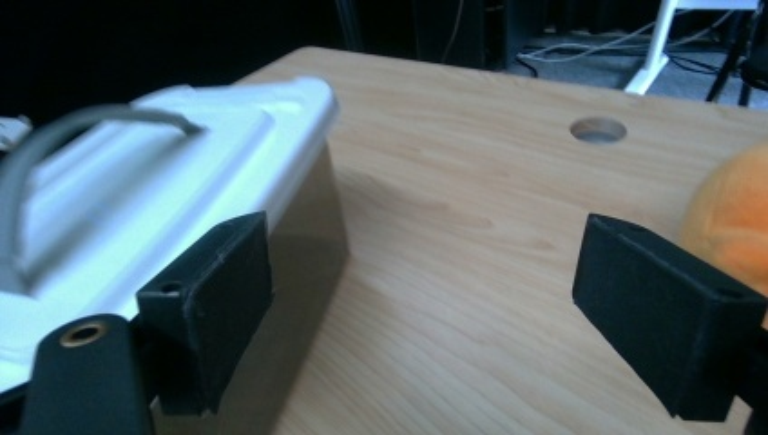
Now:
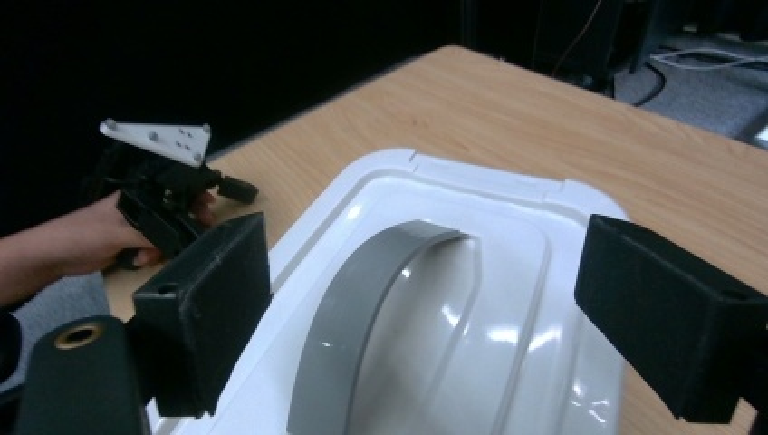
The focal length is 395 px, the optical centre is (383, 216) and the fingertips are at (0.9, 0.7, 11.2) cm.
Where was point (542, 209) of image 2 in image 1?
[274, 102]
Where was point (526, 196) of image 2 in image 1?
[263, 97]
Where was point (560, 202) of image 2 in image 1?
[289, 94]
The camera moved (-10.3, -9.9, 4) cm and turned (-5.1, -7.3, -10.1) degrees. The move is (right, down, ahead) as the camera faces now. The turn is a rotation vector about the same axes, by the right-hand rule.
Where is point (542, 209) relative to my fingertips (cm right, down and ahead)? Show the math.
In image 1: (274, 102)
Lens distortion: small
Corrected for the turn = (274, 102) rotated by (5.1, 7.3, 10.1) degrees = (349, 53)
Parallax in x = 349 − 542 = -193 px
Pixels from centre = 349 − 383 = -34 px
Depth = (focal length × move right − pixels from centre × move ahead) ÷ parallax = (395 × (-10.3) − (-34) × 4) ÷ (-193) = (-4068.5 − (-136)) ÷ (-193) = -3932.5 ÷ (-193) = 20.4 cm
Right of the camera = (x − centre x) × depth ÷ focal length = (542 − 383) × 20.4 ÷ 395 = 8.2 cm
Down from the camera = (y − centre y) × depth ÷ focal length = (209 − 216) × 20.4 ÷ 395 = -0.4 cm
From the fingertips = (right, down, depth) − fingertips = (8.2, -0.4, 20.4) − (0.9, 0.7, 11.2) = (7.3, -1.1, 9.2) cm
Between the fingers? no
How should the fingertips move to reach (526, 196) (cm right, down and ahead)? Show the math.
In image 1: (263, 97)
Lens distortion: small
Corrected for the turn = (263, 97) rotated by (5.1, 7.3, 10.1) degrees = (339, 46)
Parallax in x = 339 − 526 = -187 px
Pixels from centre = 339 − 383 = -44 px
Depth = (focal length × move right − pixels from centre × move ahead) ÷ parallax = (395 × (-10.3) − (-44) × 4) ÷ (-187) = (-4068.5 − (-176)) ÷ (-187) = -3892.5 ÷ (-187) = 20.8 cm
Right of the camera = (x − centre x) × depth ÷ focal length = (526 − 383) × 20.8 ÷ 395 = 7.5 cm
Down from the camera = (y − centre y) × depth ÷ focal length = (196 − 216) × 20.8 ÷ 395 = -1.1 cm
From the fingertips = (right, down, depth) − fingertips = (7.5, -1.1, 20.8) − (0.9, 0.7, 11.2) = (6.6, -1.8, 9.6) cm
Between the fingers? no
